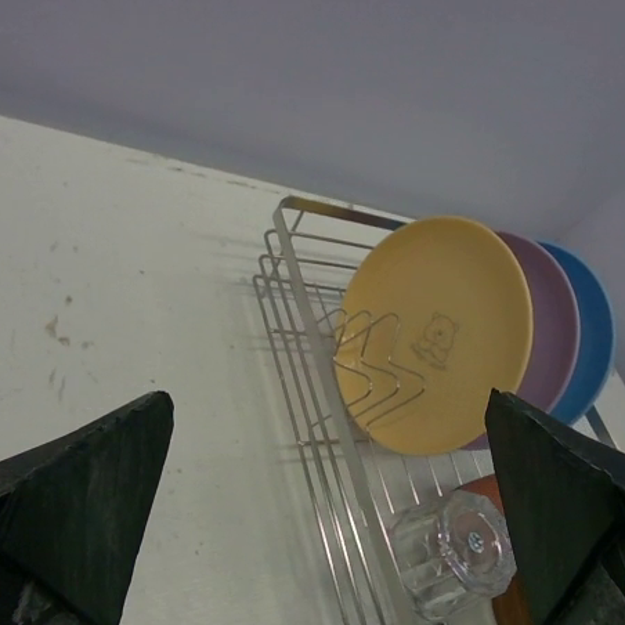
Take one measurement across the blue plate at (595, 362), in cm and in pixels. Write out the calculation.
Actual span ~ 13.8 cm
Endpoints: (576, 257), (586, 412)
Span in the image = sqrt((586 - 576)**2 + (412 - 257)**2) = 155 px
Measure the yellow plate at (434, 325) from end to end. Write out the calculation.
Actual span ~ 19.4 cm
Endpoints: (433, 217), (433, 454)
Span in the image = 454 - 217 = 237 px
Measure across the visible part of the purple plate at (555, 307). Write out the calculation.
Actual span ~ 13.5 cm
Endpoints: (534, 242), (554, 404)
Span in the image = sqrt((554 - 534)**2 + (404 - 242)**2) = 163 px
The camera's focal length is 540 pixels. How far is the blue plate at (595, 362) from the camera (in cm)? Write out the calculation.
Distance = focal length * actual span / span in the image = 540 * 13.8 / 155 = 48.1 cm
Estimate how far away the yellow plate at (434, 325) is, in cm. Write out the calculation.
Distance = focal length * actual span / span in the image = 540 * 19.4 / 237 = 44.2 cm
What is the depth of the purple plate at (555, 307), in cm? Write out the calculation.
Distance = focal length * actual span / span in the image = 540 * 13.5 / 163 = 44.7 cm
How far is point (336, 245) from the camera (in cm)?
64.3
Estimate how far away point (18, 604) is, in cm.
8.0
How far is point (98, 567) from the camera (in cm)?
10.5
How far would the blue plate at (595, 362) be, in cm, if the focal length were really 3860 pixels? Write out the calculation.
Distance = focal length * actual span / span in the image = 3860 * 13.8 / 155 = 343.7 cm
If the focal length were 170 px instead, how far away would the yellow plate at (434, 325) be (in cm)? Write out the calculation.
Distance = focal length * actual span / span in the image = 170 * 19.4 / 237 = 13.9 cm
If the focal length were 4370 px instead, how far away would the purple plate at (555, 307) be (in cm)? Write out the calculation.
Distance = focal length * actual span / span in the image = 4370 * 13.5 / 163 = 361.9 cm
